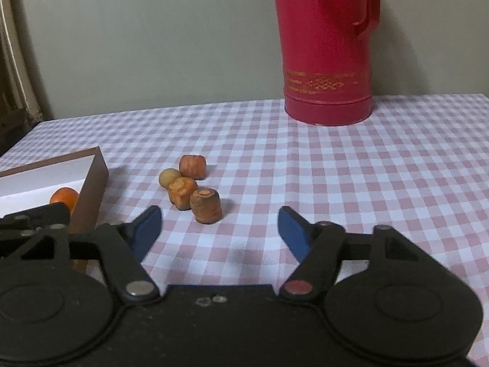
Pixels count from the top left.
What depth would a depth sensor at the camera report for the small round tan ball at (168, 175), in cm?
about 29.6 cm
